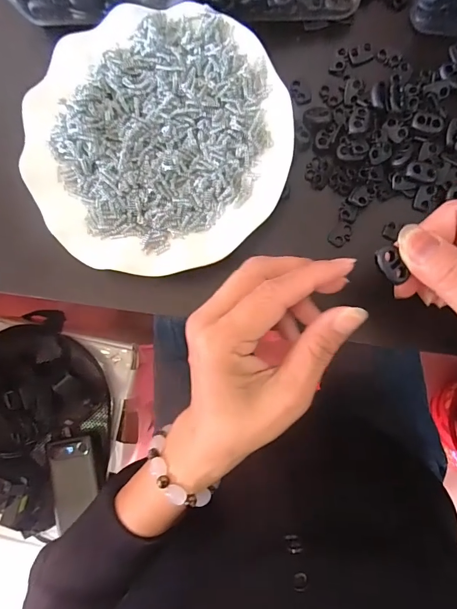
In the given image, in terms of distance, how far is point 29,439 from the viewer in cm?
58.0

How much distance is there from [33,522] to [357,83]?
68.7 cm

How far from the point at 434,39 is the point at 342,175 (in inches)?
4.95

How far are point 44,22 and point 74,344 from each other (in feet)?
1.301

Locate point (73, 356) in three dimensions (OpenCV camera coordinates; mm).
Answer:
(-221, 75, 582)

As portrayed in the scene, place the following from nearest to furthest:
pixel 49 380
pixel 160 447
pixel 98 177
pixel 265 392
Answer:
1. pixel 265 392
2. pixel 160 447
3. pixel 98 177
4. pixel 49 380

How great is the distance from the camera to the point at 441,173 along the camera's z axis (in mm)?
272

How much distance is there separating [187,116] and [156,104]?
0.075 feet

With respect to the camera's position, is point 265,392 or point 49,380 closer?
point 265,392

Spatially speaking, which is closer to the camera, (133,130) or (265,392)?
(265,392)

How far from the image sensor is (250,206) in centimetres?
27.5

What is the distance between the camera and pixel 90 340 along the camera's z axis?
605mm

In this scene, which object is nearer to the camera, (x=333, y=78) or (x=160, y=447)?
(x=160, y=447)

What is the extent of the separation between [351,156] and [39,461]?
580 mm

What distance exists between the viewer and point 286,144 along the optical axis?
0.275 meters

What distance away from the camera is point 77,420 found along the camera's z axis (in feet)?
1.928

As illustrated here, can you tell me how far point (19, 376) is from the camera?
0.598 m

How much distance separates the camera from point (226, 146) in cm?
27.8

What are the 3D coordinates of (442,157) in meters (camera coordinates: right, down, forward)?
(0.150, -0.103, 0.275)

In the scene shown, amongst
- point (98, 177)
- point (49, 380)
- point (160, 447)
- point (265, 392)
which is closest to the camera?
point (265, 392)

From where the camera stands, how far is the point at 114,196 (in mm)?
286

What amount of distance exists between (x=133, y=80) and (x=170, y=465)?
10.19 inches

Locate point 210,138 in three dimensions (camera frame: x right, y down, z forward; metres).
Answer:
(-0.012, -0.114, 0.279)
